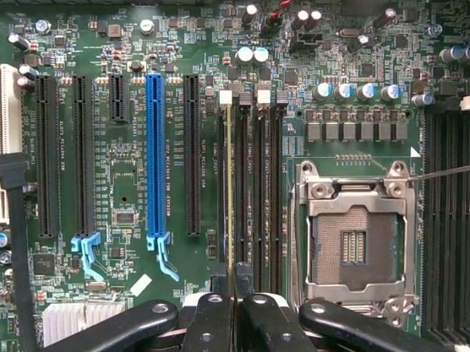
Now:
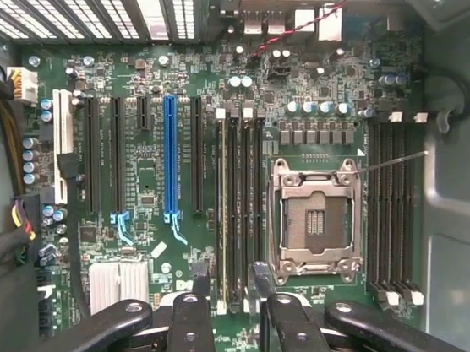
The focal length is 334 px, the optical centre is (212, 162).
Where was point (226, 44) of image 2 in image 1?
[233, 4]
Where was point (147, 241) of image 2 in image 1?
[125, 274]
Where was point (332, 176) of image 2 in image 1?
[377, 185]
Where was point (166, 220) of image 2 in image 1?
[150, 247]
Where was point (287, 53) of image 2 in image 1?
[318, 15]
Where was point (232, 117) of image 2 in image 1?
[242, 105]
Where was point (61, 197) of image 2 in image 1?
[2, 215]
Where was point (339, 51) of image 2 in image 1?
[389, 13]
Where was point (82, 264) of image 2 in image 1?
[36, 305]
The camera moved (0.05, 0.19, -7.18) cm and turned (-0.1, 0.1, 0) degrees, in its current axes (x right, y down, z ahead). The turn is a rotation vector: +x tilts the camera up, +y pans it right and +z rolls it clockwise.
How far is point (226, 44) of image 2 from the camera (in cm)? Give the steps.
Same point in image 1: (233, 4)
Lens distortion: small
Corrected for the turn = (233, 4) rotated by (0.1, -0.1, 0) degrees = (232, 3)
Shift in y = 3 − 44 = -41 px
Pixels from centre = 3 − 162 = -159 px
Depth = (focal length × move down − pixels from centre × move ahead) / shift = (334 × 0.19 − (-159) × (-7.18)) / (-41) = (63.46 − 1141.62) / (-41) = -1078.16 / (-41) = 26.3 cm
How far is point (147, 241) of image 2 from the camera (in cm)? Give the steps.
Same point in image 1: (125, 274)
Lens distortion: small
Corrected for the turn = (125, 274) rotated by (0.1, -0.1, 0) degrees = (124, 273)
Shift in y = 273 − 241 = 32 px
Pixels from centre = 273 − 162 = 111 px
Depth = (focal length × move down − pixels from centre × move ahead) / shift = (334 × 0.19 − 111 × (-7.18)) / 32 = (63.46 − (-796.98)) / 32 = 860.44 / 32 = 26.9 cm
